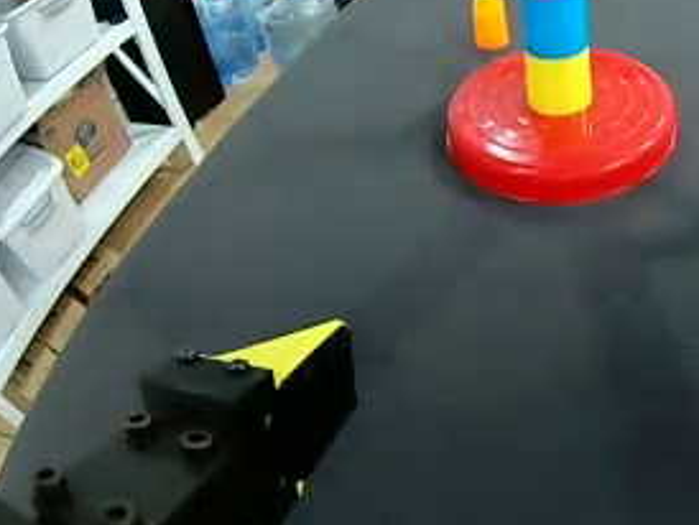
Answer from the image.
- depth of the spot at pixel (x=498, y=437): 9.5 inches
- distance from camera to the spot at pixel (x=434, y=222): 13.6 inches
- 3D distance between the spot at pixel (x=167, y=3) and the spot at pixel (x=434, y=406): 79.7 inches
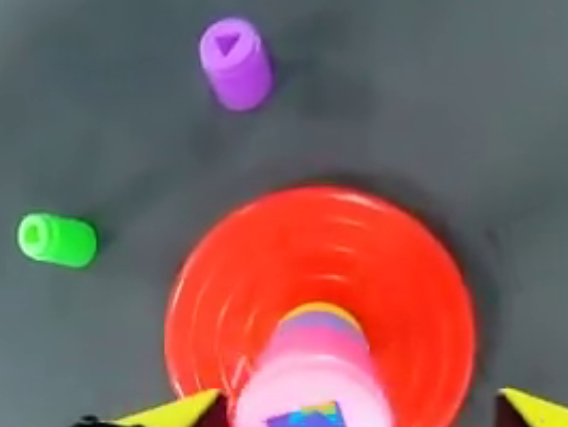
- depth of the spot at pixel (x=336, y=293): 8.9 inches
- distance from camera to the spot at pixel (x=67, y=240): 9.4 inches
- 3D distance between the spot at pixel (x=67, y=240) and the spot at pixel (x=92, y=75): 4.8 inches
